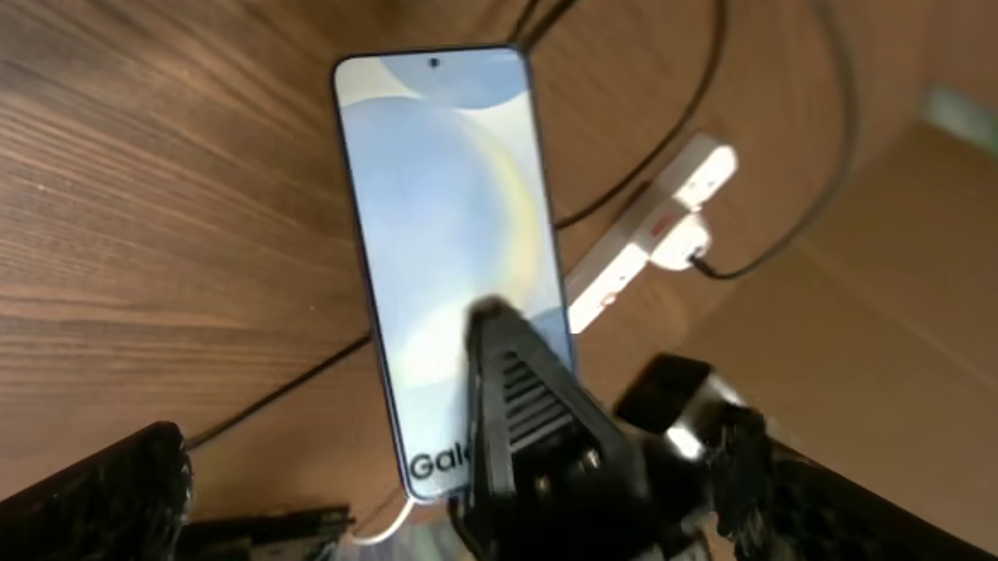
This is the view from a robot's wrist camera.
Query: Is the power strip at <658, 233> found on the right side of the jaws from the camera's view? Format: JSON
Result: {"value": true}
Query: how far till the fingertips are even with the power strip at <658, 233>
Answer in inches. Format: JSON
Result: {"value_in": 12.9}
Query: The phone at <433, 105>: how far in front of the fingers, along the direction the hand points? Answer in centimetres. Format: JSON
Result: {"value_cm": 12.6}
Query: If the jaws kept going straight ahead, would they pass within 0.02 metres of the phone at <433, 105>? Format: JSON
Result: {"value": false}
